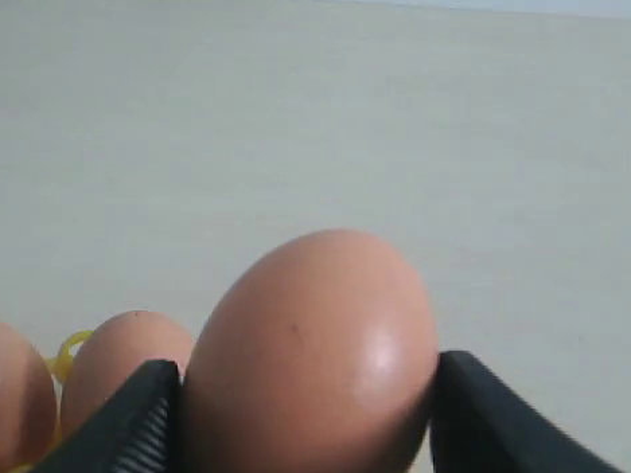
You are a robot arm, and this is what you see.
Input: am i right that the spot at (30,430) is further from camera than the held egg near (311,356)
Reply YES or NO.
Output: YES
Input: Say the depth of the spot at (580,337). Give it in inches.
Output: 10.7 inches.
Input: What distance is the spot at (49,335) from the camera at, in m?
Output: It's 0.265 metres away.
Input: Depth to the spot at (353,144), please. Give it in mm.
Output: That's 352 millimetres.
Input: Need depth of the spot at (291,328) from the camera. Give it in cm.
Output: 10.0 centimetres, roughly.
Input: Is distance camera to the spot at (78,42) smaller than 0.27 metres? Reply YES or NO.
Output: NO
